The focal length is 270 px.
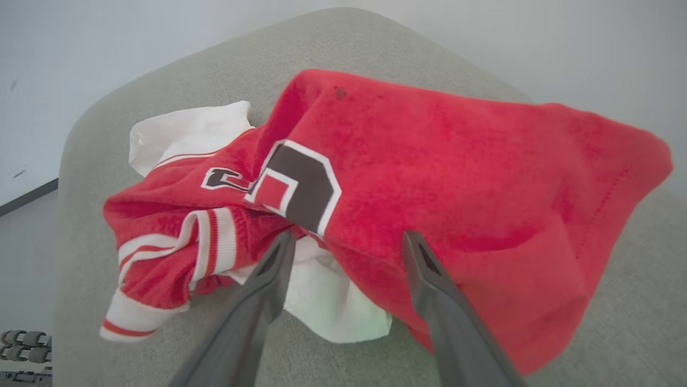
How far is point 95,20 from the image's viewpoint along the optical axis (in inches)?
24.81

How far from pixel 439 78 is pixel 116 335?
0.36 m

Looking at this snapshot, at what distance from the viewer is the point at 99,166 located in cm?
27.1

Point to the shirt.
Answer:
(429, 172)

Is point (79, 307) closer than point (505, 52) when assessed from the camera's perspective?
Yes

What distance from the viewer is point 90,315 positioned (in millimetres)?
190

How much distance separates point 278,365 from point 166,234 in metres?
0.10

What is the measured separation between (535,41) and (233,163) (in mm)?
412

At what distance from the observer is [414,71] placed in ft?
1.05

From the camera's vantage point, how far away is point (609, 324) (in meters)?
0.16

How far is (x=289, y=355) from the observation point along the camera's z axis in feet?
0.52

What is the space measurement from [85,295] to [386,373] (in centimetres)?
23.4

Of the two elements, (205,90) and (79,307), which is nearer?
(79,307)

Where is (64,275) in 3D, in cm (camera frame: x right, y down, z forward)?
(-23.6, 7.0, 21.4)

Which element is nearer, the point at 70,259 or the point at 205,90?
the point at 70,259

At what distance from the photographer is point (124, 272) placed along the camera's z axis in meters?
0.14

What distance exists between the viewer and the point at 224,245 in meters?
0.14

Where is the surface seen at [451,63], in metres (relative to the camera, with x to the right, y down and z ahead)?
(0.138, -0.164, 0.332)
